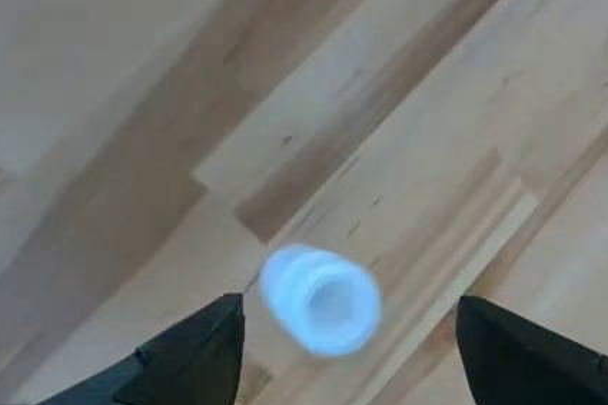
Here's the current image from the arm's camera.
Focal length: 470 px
How far is the white-capped bottle located at (321,301) displaced sideways from the gripper fingers (m)?

0.009m to the left

What's the forward offset of the white-capped bottle located at (321,301) from the fingertips along the tool axis (m)?

0.033m

